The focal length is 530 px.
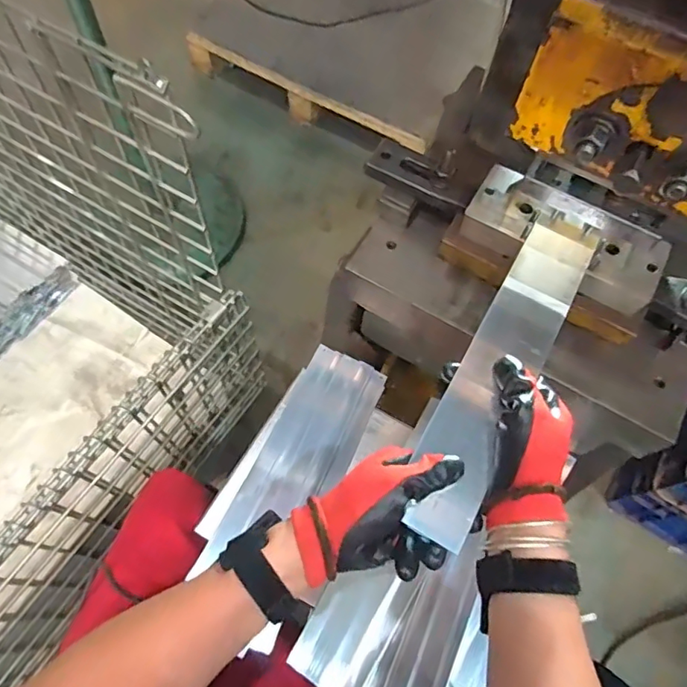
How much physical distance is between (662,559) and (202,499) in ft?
3.321

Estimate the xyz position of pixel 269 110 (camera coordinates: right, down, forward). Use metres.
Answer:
(-0.209, -0.657, 1.487)

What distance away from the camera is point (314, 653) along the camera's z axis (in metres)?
0.527

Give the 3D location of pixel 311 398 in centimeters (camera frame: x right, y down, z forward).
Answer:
(-3.8, 6.5, 62.5)

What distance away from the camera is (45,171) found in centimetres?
77.2

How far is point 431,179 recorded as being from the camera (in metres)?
0.545

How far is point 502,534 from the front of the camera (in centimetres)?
37.7

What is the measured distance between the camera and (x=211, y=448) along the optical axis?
0.996 meters

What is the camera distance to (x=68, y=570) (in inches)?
29.56

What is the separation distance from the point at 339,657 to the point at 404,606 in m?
0.080

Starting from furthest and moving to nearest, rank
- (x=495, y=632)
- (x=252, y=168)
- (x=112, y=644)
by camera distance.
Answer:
(x=252, y=168) → (x=495, y=632) → (x=112, y=644)

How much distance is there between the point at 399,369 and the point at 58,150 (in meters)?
0.697

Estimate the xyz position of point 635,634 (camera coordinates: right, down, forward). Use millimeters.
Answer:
(585, 582, 1055)

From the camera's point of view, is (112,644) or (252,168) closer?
(112,644)

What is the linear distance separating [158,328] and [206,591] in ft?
2.783

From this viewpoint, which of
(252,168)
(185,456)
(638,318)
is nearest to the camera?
(638,318)

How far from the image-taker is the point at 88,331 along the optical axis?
43.15 inches

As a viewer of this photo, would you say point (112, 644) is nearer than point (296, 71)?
Yes

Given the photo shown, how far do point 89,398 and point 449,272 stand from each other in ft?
2.637

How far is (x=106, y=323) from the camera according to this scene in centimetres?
110.8

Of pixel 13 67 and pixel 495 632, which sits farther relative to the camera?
pixel 13 67

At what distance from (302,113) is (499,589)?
4.552 feet

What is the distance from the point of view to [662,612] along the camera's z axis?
1063 mm
